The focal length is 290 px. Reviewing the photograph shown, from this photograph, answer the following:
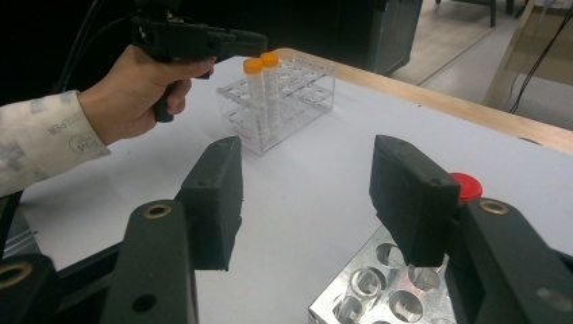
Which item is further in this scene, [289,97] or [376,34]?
[376,34]

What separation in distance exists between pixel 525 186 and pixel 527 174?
0.02m

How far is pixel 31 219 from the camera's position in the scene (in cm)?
32.1

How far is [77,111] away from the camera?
0.27 metres

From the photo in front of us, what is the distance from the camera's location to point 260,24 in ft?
4.62

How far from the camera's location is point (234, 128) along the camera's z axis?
40.5cm

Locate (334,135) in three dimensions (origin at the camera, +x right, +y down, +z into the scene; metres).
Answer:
(0.068, -0.037, 0.418)

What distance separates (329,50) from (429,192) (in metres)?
1.53

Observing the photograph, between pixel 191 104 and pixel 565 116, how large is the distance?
2.04 m

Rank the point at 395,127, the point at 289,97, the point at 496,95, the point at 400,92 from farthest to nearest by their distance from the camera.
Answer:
the point at 496,95, the point at 400,92, the point at 395,127, the point at 289,97

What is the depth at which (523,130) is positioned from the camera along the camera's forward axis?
44.3 centimetres

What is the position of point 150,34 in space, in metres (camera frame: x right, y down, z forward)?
(-0.123, -0.116, 0.265)

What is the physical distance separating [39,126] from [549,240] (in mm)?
480

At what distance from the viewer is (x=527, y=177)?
0.34 metres

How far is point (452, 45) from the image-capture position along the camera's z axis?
8.220ft

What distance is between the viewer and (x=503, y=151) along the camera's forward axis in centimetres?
37.6

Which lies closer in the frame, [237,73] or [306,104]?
[306,104]
